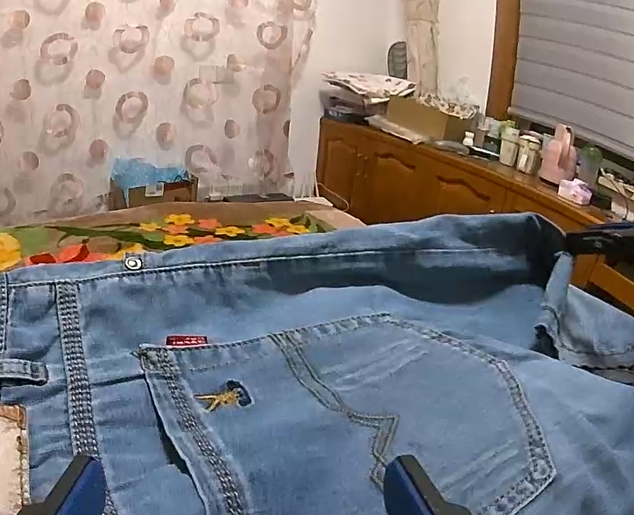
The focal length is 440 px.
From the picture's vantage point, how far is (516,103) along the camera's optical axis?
1743 millimetres

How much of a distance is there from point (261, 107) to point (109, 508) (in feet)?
6.554

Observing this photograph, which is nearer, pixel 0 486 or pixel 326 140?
pixel 0 486

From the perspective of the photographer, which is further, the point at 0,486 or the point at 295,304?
the point at 295,304

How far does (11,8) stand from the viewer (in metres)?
1.205

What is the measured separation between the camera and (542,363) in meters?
0.213

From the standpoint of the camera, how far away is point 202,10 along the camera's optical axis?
5.381ft

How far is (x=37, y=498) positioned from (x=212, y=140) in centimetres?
191.2

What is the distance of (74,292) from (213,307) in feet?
0.229

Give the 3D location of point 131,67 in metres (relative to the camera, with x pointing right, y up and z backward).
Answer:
(-0.700, 0.811, -1.581)

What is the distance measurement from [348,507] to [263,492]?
1.13 inches

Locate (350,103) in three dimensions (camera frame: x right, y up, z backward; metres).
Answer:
(0.174, 0.736, -2.017)

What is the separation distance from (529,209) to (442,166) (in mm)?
395

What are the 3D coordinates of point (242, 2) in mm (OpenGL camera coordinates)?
(-266, 1144, -1709)

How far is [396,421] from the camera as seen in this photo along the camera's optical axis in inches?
6.42

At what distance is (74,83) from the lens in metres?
1.472

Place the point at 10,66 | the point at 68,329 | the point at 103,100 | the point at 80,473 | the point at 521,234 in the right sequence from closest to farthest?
the point at 80,473 < the point at 68,329 < the point at 521,234 < the point at 10,66 < the point at 103,100

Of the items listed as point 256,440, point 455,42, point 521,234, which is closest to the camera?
point 256,440

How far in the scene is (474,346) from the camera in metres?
0.217

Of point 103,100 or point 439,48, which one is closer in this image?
point 103,100

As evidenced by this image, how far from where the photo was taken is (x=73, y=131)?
1.535 meters

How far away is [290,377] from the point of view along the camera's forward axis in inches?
7.13

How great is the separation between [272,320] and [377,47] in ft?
7.478
